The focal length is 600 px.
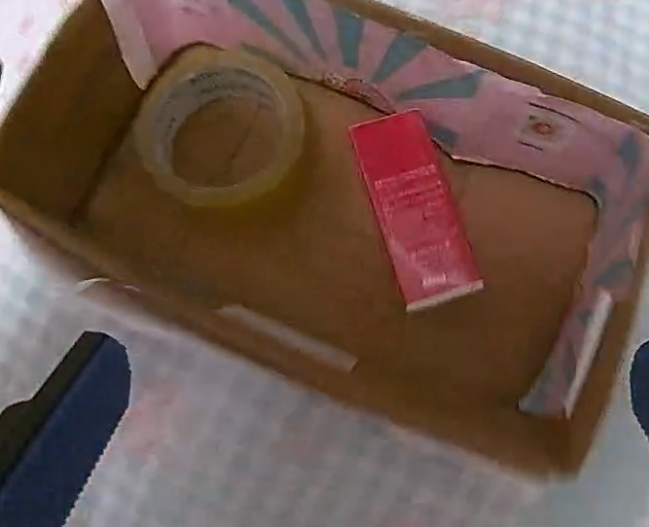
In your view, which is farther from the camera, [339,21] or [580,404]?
[339,21]

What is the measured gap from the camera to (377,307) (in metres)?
0.313

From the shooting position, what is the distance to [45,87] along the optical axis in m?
0.276

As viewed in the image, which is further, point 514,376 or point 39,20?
point 39,20

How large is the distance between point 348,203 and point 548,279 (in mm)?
117

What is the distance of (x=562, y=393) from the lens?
246mm

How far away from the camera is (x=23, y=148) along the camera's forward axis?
27.9 centimetres

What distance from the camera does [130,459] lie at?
1.012 feet

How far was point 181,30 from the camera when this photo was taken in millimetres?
335

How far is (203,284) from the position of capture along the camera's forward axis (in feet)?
1.060

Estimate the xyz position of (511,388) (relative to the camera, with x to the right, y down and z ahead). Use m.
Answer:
(0.096, 0.068, 0.298)

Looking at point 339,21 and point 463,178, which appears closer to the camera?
point 339,21

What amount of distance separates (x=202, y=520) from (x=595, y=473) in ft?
0.689

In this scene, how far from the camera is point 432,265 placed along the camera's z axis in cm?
28.1

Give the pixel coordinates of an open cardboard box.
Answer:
[24, 188]

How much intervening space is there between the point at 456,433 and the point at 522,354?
9.9 centimetres

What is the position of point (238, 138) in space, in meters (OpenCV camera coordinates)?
(-0.051, -0.072, 0.341)

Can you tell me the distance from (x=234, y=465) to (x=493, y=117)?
22.5 centimetres

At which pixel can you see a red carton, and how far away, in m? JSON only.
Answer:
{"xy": [418, 207], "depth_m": 0.288}
